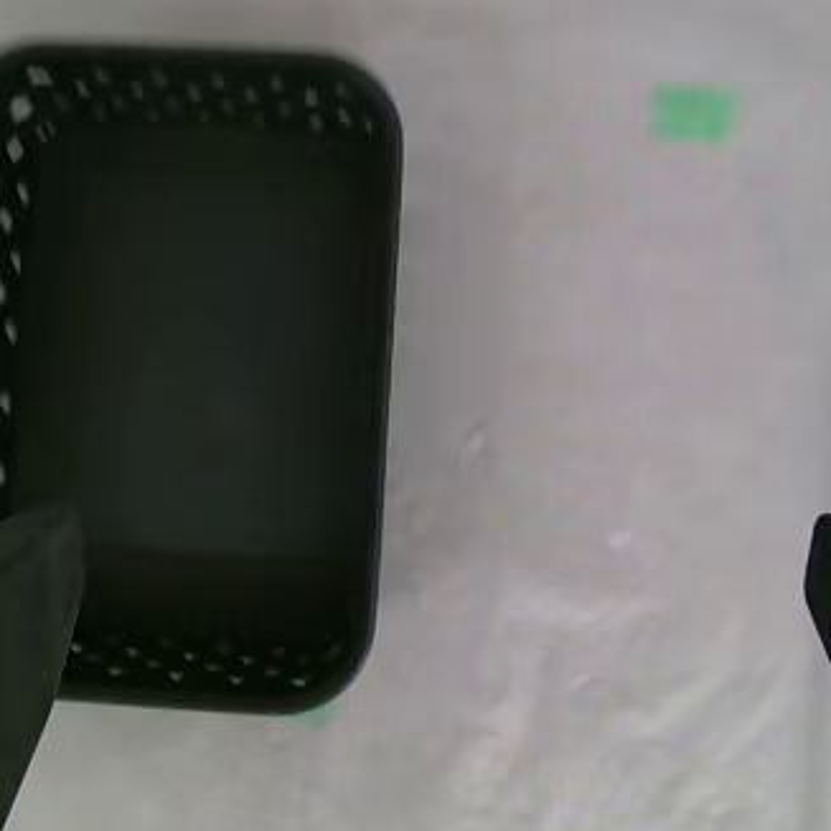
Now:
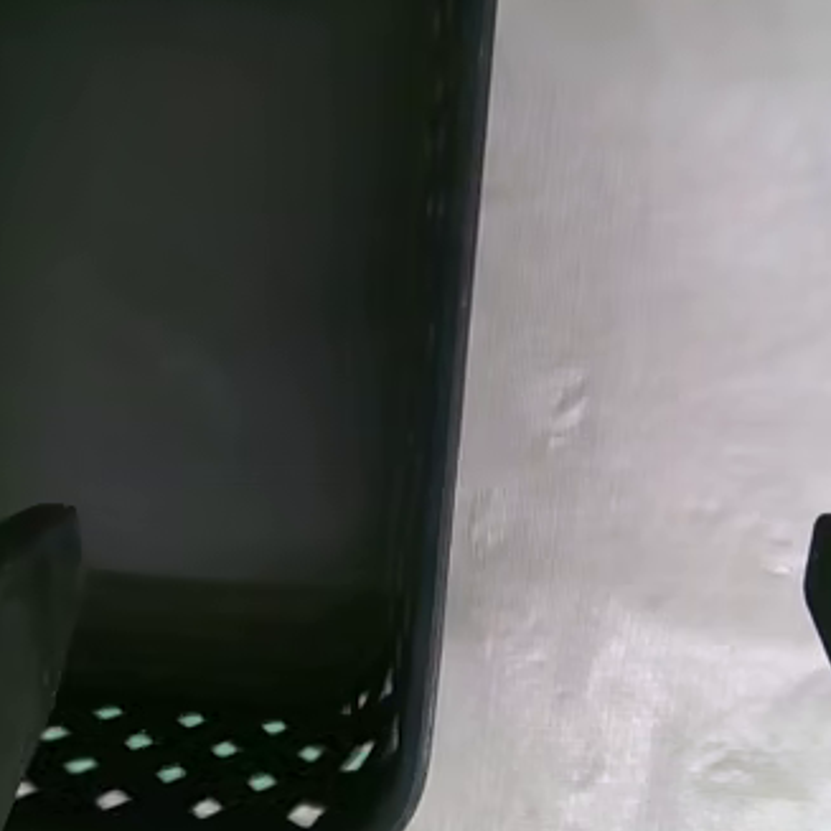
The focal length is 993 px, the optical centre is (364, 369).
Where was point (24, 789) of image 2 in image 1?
[119, 672]
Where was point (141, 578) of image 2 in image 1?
[191, 557]
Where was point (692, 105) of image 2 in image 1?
[537, 248]
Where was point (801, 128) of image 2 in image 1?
[605, 260]
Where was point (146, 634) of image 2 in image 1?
[193, 597]
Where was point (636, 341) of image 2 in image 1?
[511, 394]
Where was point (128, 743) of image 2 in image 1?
[184, 656]
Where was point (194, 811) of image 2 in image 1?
[228, 681]
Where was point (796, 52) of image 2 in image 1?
[598, 215]
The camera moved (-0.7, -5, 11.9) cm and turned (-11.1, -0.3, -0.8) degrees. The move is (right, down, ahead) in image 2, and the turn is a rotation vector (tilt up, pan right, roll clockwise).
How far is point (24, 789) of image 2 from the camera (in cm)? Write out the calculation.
In image 1: (119, 672)
Lens distortion: small
With the camera's turn undone = (119, 672) rotated by (11.1, 0.3, 0.8) degrees = (131, 468)
Shift in y = 468 - 789 = -321 px
Pixels from centre = 468 - 369 = 99 px
Depth = (focal length * move down - pixels from centre * move ahead) / shift = (993 * (-5) - 99 * 11.9) / (-321) = (-4965 - 1178.1) / (-321) = -6143.1 / (-321) = 19.1 cm
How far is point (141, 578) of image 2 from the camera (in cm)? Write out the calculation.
In image 1: (191, 557)
Lens distortion: small
With the camera's turn undone = (191, 557) rotated by (11.1, 0.3, 0.8) degrees = (198, 360)
Shift in y = 360 - 578 = -218 px
Pixels from centre = 360 - 369 = -9 px
Depth = (focal length * move down - pixels from centre * move ahead) / shift = (993 * (-5) - (-9) * 11.9) / (-218) = (-4965 - (-107.1)) / (-218) = -4857.9 / (-218) = 22.3 cm
